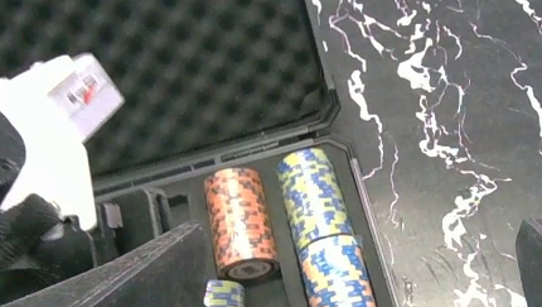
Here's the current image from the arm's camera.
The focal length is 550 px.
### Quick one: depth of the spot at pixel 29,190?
It's about 200 mm away.

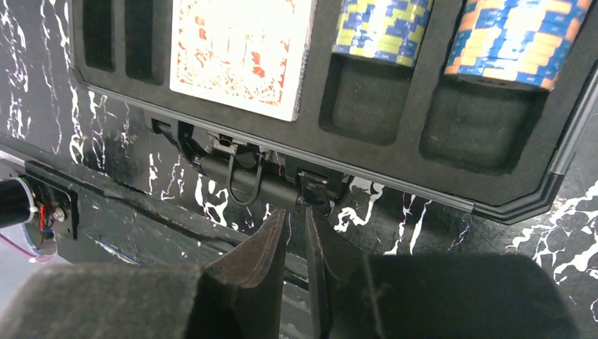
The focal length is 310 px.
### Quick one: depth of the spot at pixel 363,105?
It's about 170 mm away.

